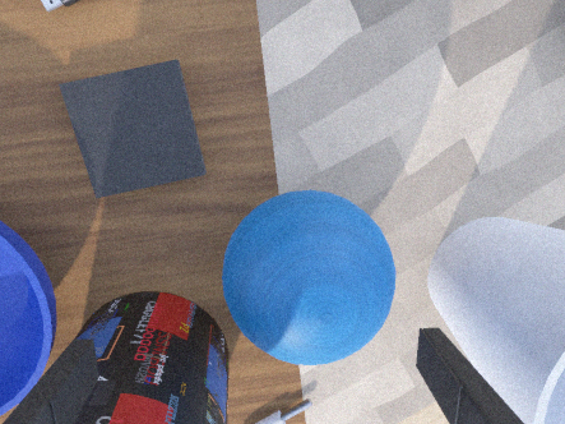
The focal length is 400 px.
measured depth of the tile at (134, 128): 0.164 meters
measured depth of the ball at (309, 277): 0.125 meters
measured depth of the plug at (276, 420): 0.206 meters
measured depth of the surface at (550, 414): 0.155 meters
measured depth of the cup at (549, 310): 0.118 meters
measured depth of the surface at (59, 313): 0.190 meters
